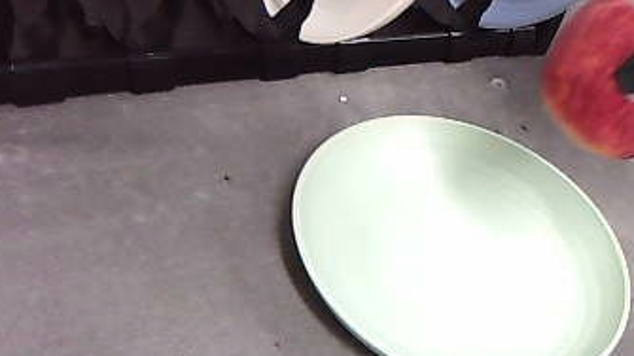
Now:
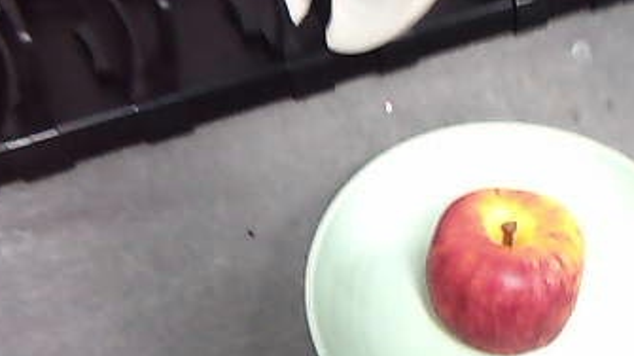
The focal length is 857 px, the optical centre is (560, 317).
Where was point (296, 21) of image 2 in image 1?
[272, 13]
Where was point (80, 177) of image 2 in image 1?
[68, 110]
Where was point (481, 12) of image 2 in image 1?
[423, 37]
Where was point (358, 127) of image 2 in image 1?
[319, 110]
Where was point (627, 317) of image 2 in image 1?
[548, 282]
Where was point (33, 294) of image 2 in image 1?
[27, 198]
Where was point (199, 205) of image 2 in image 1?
[181, 148]
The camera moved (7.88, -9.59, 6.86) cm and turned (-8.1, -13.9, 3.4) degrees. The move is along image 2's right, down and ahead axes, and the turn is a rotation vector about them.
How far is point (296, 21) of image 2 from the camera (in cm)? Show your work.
Same point in image 1: (272, 13)
Lens distortion: small
With the camera's turn undone = (272, 13) rotated by (8.1, 13.9, -3.4) degrees = (459, -99)
Parallax in x = 459 − 296 = 163 px
Pixels from centre = 459 − 560 = -101 px
Depth = (focal length × move right − pixels from centre × move ahead) / parallax = (857 × 7.88 − (-101) × 6.86) / 163 = (6753.16 − (-692.86)) / 163 = 7446.02 / 163 = 45.7 cm
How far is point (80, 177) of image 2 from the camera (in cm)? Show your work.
Same point in image 1: (68, 110)
Lens distortion: small
With the camera's turn undone = (68, 110) rotated by (8.1, 13.9, -3.4) degrees = (288, 27)
Parallax in x = 288 − 80 = 208 px
Pixels from centre = 288 − 560 = -272 px
Depth = (focal length × move right − pixels from centre × move ahead) / parallax = (857 × 7.88 − (-272) × 6.86) / 208 = (6753.16 − (-1865.92)) / 208 = 8619.08 / 208 = 41.4 cm
